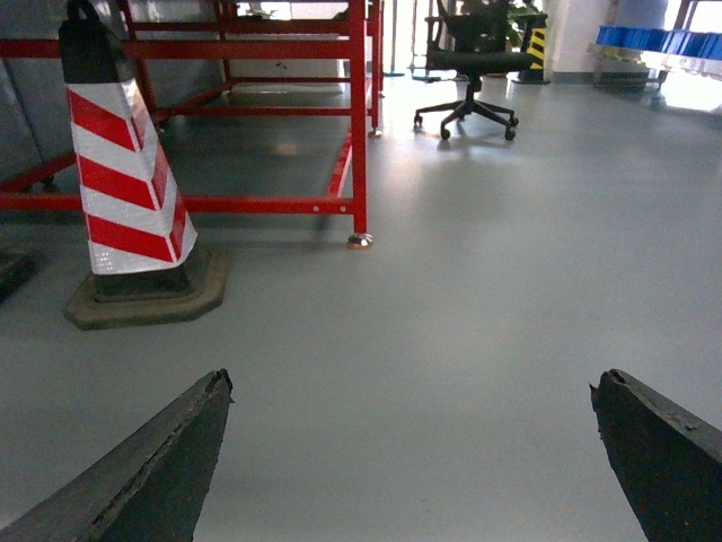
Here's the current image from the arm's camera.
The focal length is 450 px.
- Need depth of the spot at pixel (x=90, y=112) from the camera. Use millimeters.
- roughly 940 millimeters
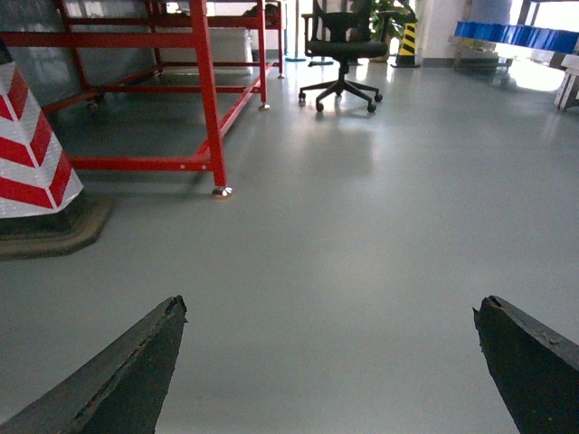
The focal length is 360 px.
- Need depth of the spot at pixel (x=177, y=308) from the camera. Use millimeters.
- roughly 100 millimeters
